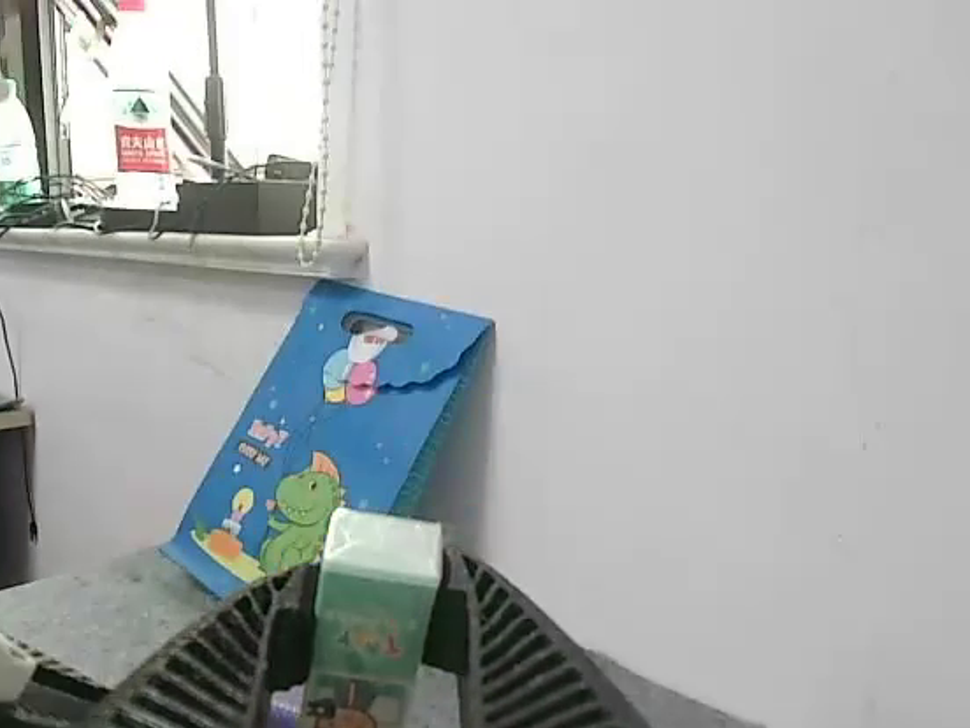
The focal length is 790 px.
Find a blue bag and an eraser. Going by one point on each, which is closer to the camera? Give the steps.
Blue bag: pixel (329, 442), depth ≈ 58.8 cm
Eraser: pixel (364, 706), depth ≈ 11.7 cm
Compare the depths: 11.7 < 58.8
Answer: eraser
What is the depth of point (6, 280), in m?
1.135
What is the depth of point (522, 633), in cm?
10.3
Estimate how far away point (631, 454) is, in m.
0.507
